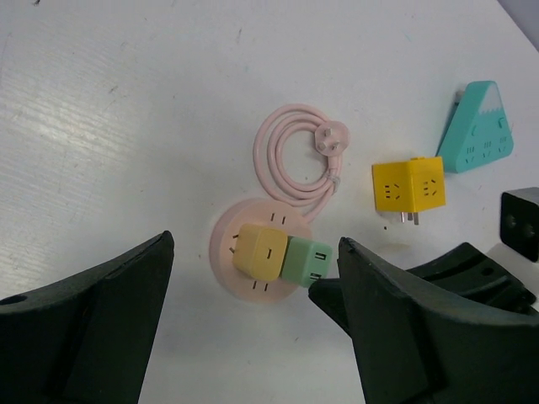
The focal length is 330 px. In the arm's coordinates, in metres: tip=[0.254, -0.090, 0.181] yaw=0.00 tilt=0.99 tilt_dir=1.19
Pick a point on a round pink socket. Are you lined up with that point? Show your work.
Round pink socket: pixel (266, 212)
Going straight down, the gripper lands at: (168, 224)
Offset right in the picture ≈ 0.085 m
Offset up in the picture ≈ 0.011 m
Picture right, in the arm's axes = (cos(yaw), sin(yaw)) = (cos(0.00), sin(0.00)) = (1.000, 0.000)
Picture up, in the arm's axes = (-sin(yaw), cos(yaw)) = (0.000, 1.000)
Move = offset right · picture right + offset up · picture up = 0.085 · (1.000, 0.000) + 0.011 · (0.000, 1.000) = (0.085, 0.011) m
Goal = tip + move = (0.254, -0.090) + (0.085, 0.011) = (0.339, -0.079) m
Length of the move = √(0.085² + 0.011²) = 0.086 m
Lined up (within 0.02 m)? 0.086 ≥ 0.02, so no
